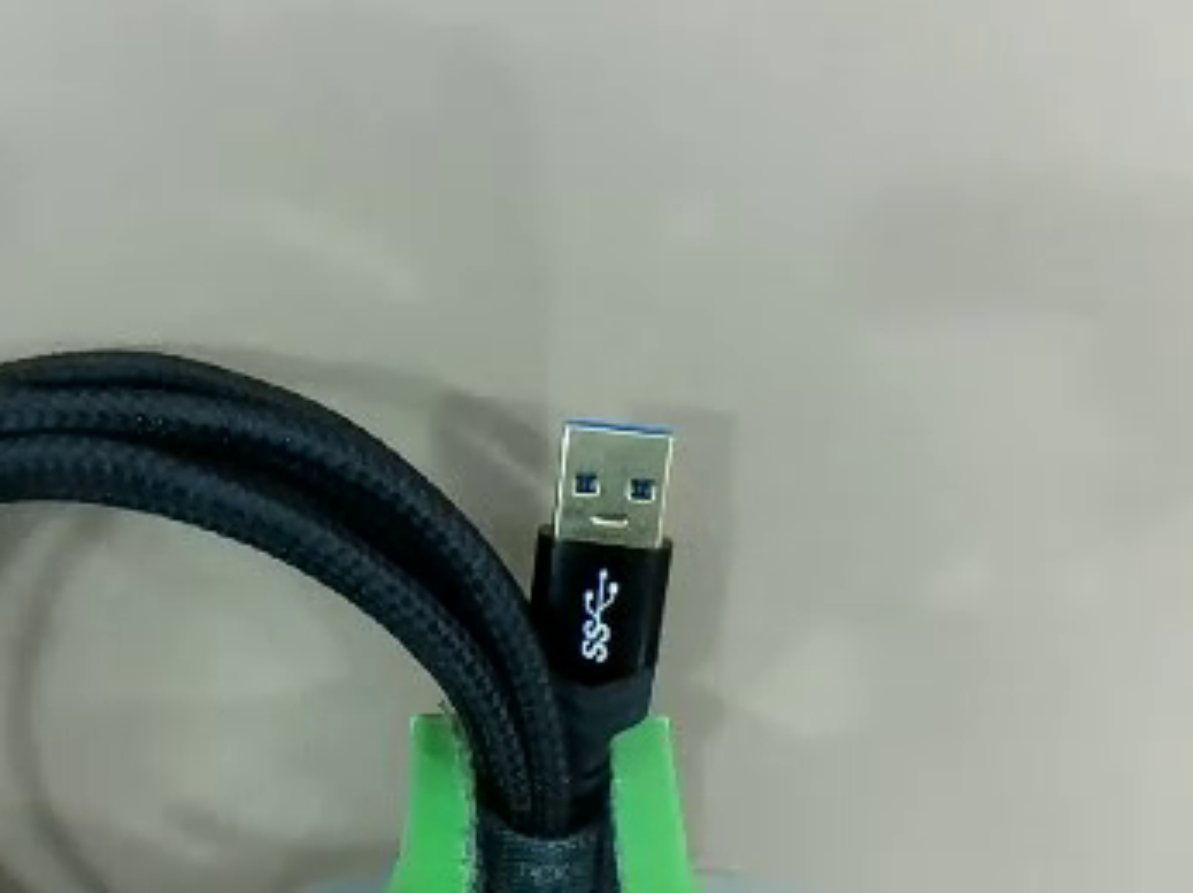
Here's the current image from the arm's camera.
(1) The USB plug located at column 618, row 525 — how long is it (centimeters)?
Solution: 3 centimetres
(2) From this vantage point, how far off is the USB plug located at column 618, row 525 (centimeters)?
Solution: 13 centimetres
